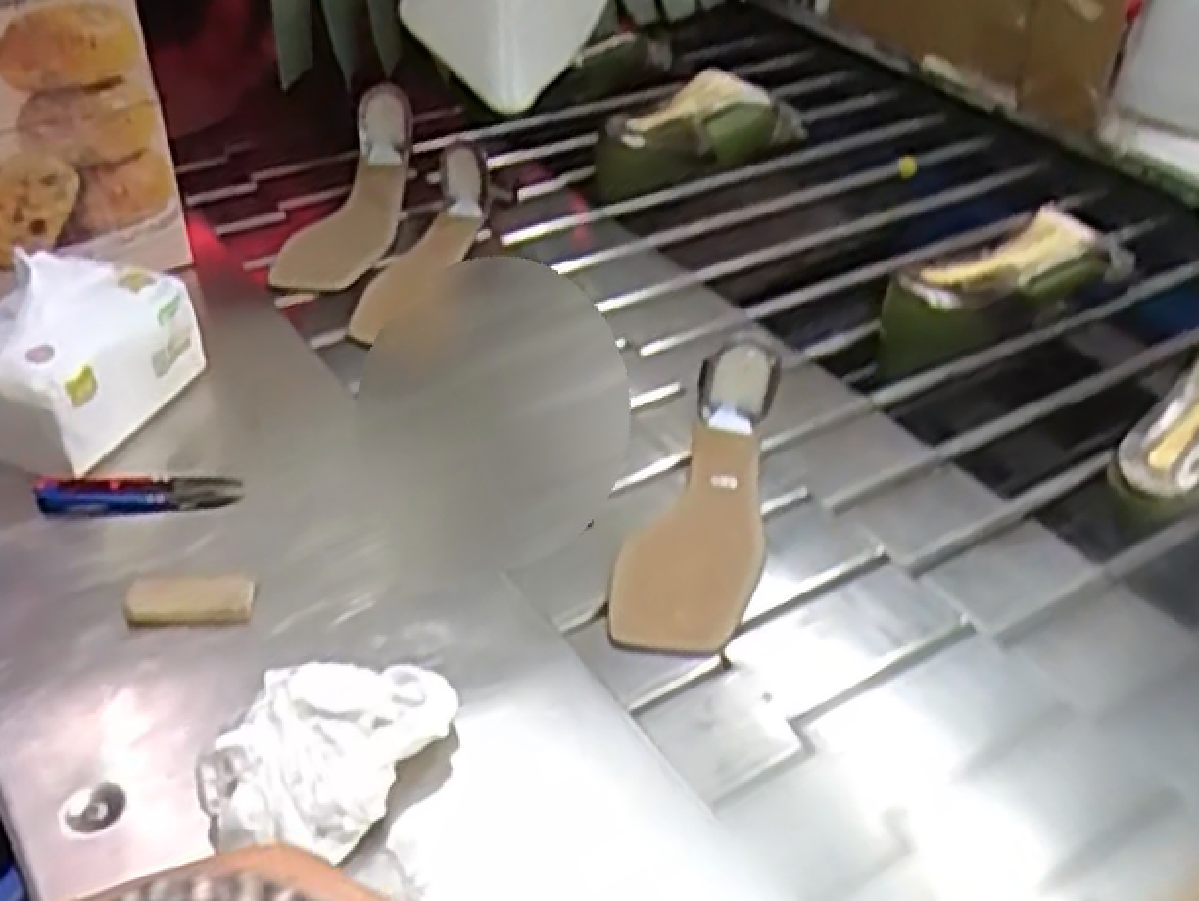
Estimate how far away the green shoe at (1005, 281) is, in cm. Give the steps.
Edges: (879, 364), (1128, 251)
True size across the line of sight: about 20.1 cm
Size in pixels = sqrt((1128 - 879)^2 + (364 - 251)^2) = 273 px
Focal length: about 1230 px
Distance from the camera = focal length * true size / size in pixels = 1230 * 20.1 / 273 = 90.6 cm
